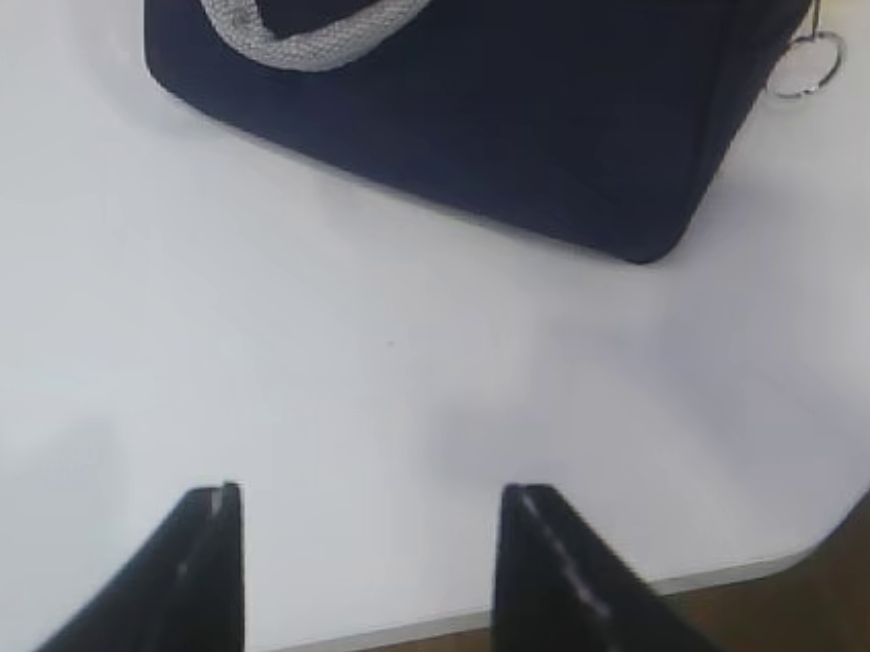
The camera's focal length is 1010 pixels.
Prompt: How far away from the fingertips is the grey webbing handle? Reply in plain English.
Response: Close to 19 cm.

